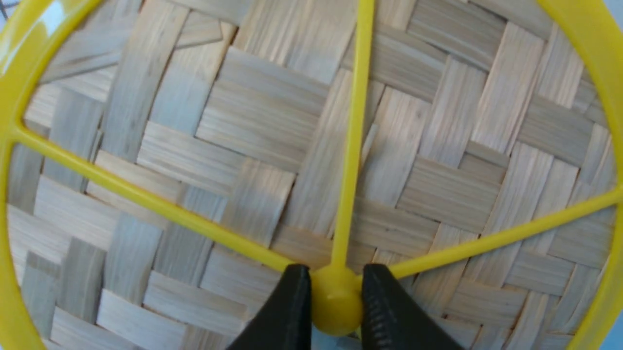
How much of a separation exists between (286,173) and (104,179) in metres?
0.050

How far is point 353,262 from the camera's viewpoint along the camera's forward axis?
130 mm

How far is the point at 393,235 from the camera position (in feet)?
0.432

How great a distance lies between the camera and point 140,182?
125 mm

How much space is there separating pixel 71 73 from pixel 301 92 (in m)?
0.063

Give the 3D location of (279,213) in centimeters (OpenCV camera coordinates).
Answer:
(-1.2, 0.9, 12.6)

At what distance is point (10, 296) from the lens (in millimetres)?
132

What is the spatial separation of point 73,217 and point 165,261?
0.029 metres

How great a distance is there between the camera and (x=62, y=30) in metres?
0.120

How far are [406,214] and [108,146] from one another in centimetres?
8.7

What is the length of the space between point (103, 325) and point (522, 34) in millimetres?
151

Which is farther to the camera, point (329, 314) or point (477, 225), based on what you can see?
point (477, 225)

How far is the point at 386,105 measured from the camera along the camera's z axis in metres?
0.126

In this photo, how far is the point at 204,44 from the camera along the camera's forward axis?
0.392 feet

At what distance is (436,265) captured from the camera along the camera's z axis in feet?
0.442

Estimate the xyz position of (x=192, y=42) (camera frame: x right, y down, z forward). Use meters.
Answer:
(-0.035, -0.038, 0.119)

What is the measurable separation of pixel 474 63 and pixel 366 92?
0.108 ft

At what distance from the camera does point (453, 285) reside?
5.42 inches

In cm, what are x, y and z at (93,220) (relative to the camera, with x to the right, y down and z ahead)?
(-6.5, 1.1, 12.8)
